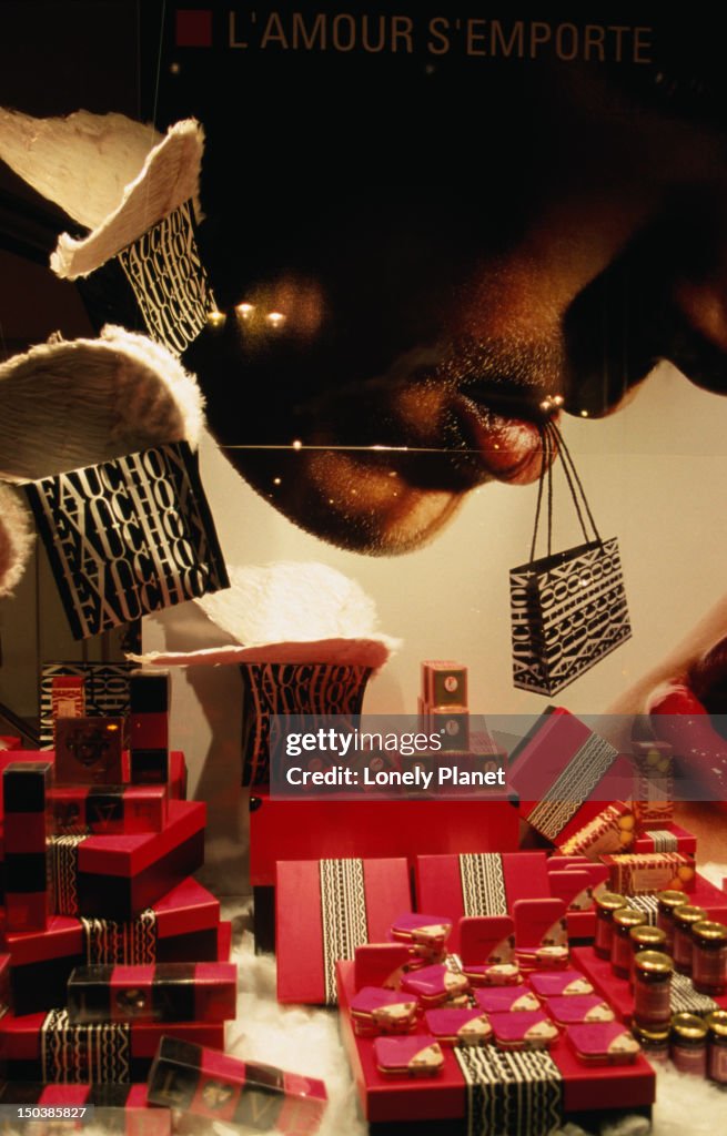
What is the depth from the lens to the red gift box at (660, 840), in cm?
226.6
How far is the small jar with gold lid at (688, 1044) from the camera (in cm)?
166.9
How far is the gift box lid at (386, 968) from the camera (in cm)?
177.8
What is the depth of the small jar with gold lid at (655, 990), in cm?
168.5
